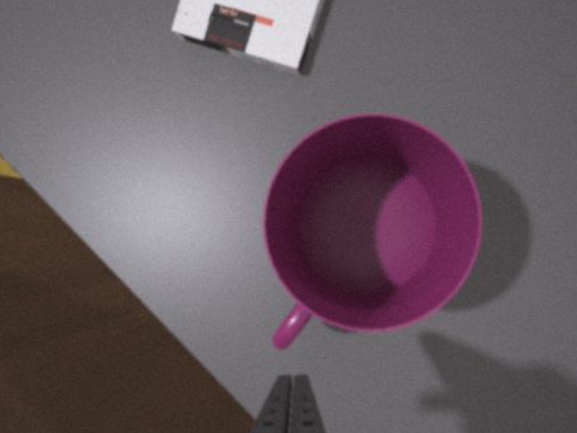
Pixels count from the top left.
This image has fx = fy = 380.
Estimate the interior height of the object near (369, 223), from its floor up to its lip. ~8.3 cm.
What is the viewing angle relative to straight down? ~11°.
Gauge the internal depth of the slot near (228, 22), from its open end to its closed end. ~0.3 cm.
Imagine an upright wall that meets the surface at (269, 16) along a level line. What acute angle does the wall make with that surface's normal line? ~0°.
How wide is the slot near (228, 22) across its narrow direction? ~0.6 cm.
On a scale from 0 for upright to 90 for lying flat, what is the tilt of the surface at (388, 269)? ~90°.
